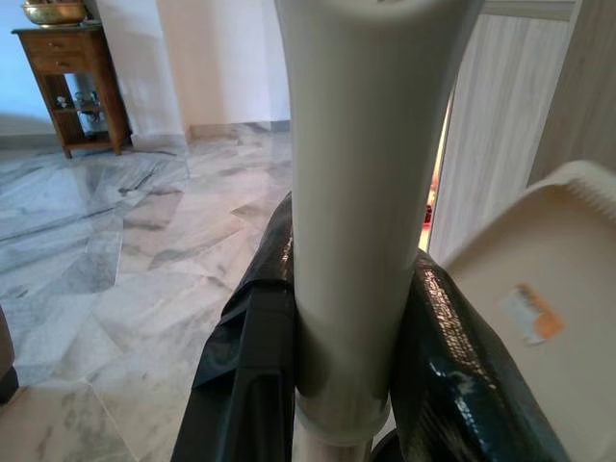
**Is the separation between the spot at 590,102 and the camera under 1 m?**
yes

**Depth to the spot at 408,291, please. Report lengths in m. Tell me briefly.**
Seen from the camera, the spot at 408,291 lies at a depth of 0.065 m.

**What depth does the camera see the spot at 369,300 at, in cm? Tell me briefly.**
The camera sees the spot at 369,300 at a depth of 6.3 cm.

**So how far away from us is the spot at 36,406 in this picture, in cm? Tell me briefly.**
Measured from the camera, the spot at 36,406 is 93.7 cm away.

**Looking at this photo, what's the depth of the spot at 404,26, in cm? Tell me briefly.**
In camera coordinates, the spot at 404,26 has a depth of 5.5 cm.

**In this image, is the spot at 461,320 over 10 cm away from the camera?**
no

